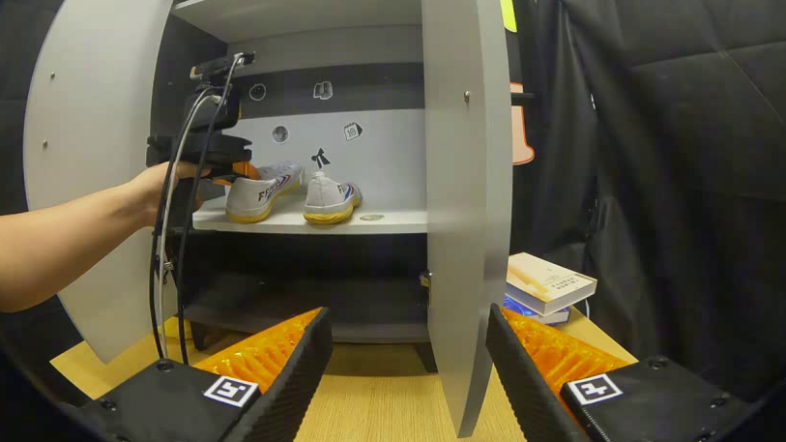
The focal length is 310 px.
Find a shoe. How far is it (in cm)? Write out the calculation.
Position in the image: (333, 198)
Opposite edges: (307, 193), (352, 211)
Span in the image = √((352 - 307)² + (211 - 193)²) = 48 px
True span ≈ 6.8 cm
Depth = focal length · true span / span in the image = 310 · 6.8 / 48 = 43.9 cm
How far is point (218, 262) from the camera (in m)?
0.579
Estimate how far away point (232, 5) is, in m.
0.409
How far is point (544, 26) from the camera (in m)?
0.962
